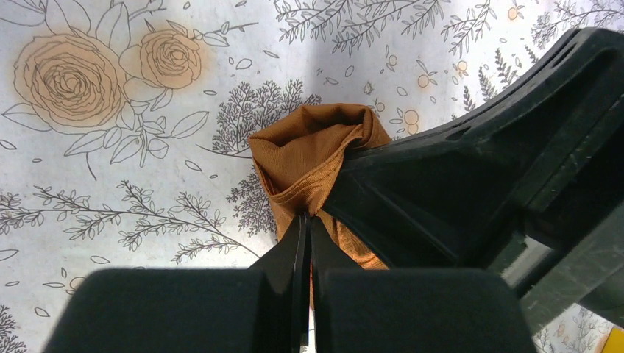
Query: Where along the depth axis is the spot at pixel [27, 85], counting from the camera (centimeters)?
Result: 12.7 centimeters from the camera.
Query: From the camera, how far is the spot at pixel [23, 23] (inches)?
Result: About 4.9 inches.
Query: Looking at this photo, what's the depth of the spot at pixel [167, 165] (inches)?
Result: About 6.0 inches.
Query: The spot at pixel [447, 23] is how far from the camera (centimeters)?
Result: It's 19.9 centimeters away.
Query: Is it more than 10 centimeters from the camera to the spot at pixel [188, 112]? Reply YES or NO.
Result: YES
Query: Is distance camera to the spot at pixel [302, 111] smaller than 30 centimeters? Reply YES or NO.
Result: YES
